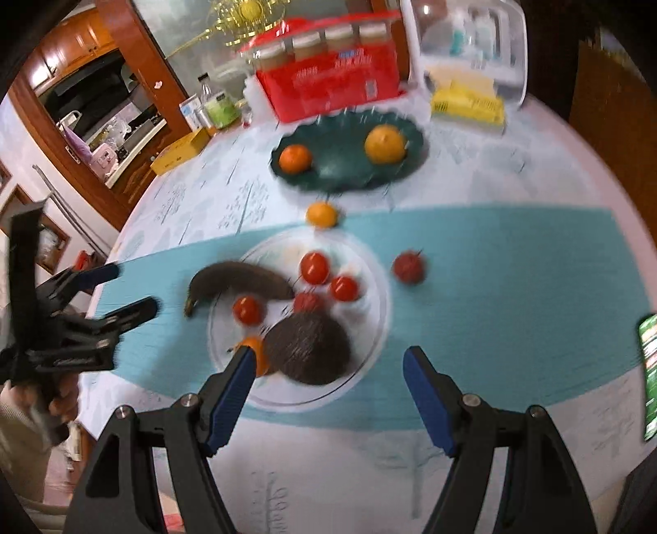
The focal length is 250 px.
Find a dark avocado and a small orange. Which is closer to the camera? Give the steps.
Dark avocado: pixel (308, 347), depth ≈ 16.9 cm
Small orange: pixel (295, 160), depth ≈ 32.3 cm
Depths: 16.9 < 32.3
Closer: dark avocado
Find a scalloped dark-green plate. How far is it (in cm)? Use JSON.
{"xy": [334, 139], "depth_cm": 37.5}
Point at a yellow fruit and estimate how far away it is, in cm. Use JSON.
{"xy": [384, 143], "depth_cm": 28.0}
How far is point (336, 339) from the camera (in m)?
0.174
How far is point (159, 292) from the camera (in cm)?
31.9
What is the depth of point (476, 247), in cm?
22.6
